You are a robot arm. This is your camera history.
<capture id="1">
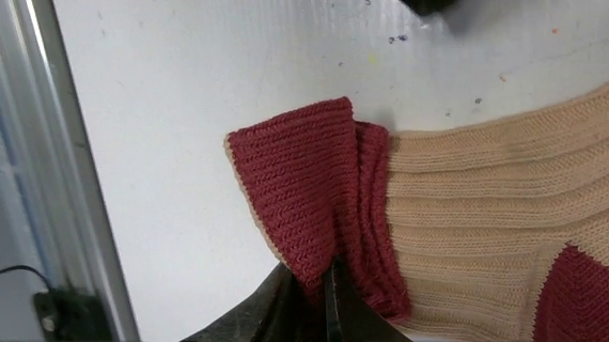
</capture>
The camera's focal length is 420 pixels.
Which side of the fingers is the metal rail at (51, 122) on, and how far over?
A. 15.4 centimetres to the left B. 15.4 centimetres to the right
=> A
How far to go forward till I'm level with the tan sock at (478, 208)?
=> 0.6 centimetres
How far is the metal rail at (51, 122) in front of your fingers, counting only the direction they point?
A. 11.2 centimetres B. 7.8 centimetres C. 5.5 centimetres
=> A
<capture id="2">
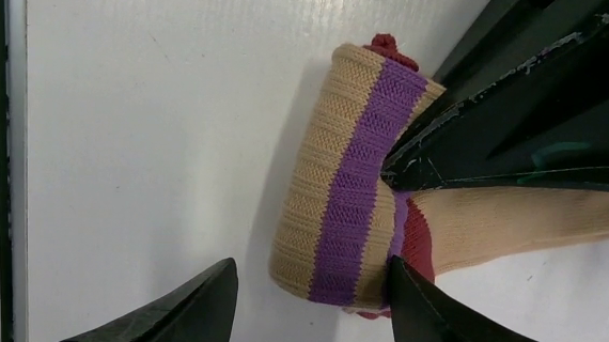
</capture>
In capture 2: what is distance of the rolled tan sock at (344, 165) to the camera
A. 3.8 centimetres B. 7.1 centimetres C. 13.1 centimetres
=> C
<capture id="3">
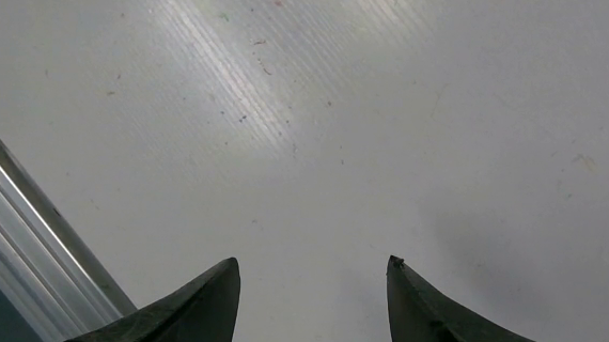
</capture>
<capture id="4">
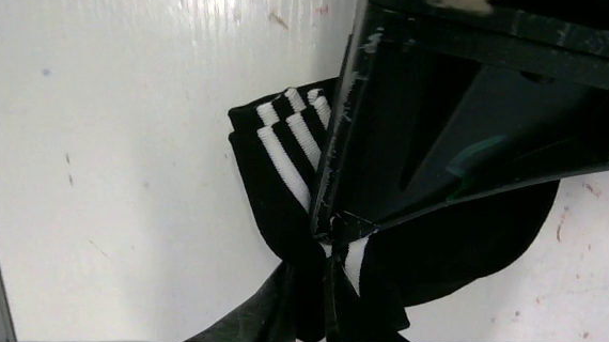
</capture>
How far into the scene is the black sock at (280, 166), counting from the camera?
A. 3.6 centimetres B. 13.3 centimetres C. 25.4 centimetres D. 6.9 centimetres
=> B
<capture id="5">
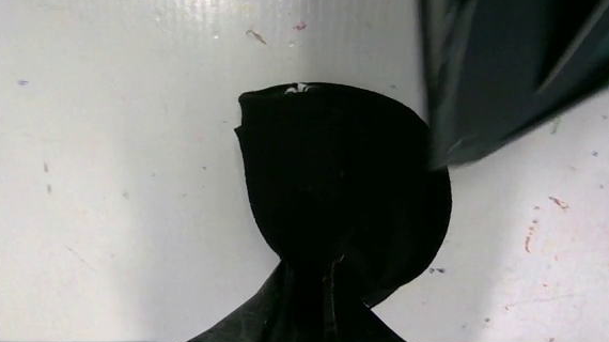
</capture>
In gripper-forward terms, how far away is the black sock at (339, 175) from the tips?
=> 1.2 centimetres
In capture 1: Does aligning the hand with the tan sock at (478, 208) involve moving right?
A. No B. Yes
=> B
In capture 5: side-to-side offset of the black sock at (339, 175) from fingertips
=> 0.9 centimetres to the right
